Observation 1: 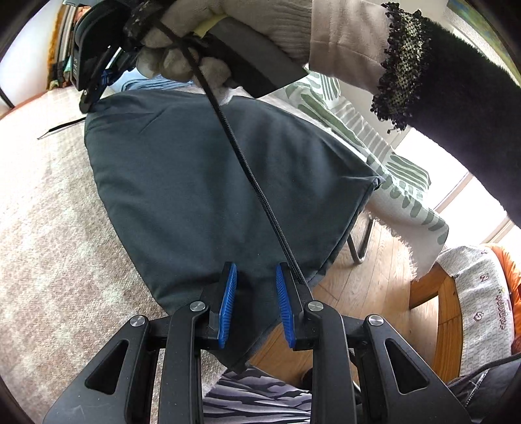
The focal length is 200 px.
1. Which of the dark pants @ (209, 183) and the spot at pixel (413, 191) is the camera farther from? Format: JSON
{"estimate": "spot at pixel (413, 191)"}
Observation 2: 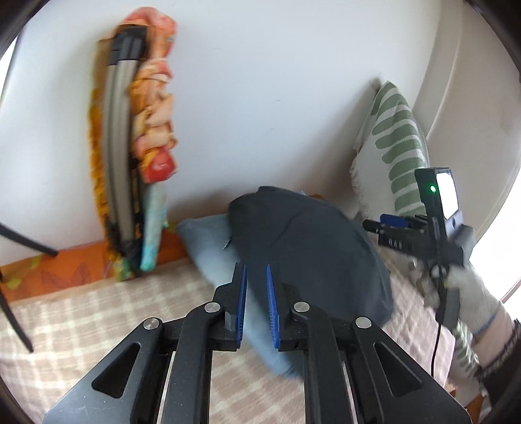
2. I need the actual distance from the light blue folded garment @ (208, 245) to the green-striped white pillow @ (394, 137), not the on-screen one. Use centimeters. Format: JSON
{"estimate_cm": 50.9}
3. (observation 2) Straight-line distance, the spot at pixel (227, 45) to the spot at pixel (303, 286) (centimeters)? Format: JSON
{"estimate_cm": 31.7}
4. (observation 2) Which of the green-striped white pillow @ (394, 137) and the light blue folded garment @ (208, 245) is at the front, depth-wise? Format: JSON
{"estimate": "light blue folded garment"}
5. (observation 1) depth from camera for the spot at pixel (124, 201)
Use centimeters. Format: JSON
{"estimate_cm": 12.3}
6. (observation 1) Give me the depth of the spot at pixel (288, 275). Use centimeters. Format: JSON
{"estimate_cm": 10.1}
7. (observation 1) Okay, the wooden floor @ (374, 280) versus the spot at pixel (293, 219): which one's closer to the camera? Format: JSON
{"estimate": "spot at pixel (293, 219)"}
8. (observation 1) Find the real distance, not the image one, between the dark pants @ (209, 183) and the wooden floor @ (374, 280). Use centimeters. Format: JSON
{"estimate_cm": 88.4}
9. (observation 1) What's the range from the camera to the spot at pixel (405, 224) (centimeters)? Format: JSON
{"estimate_cm": 44.9}
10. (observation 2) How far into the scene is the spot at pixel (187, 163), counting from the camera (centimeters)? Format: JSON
{"estimate_cm": 27.3}
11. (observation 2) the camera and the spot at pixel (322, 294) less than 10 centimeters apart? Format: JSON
{"estimate": false}
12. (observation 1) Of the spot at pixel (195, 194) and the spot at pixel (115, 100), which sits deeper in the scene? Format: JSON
{"estimate": "spot at pixel (115, 100)"}
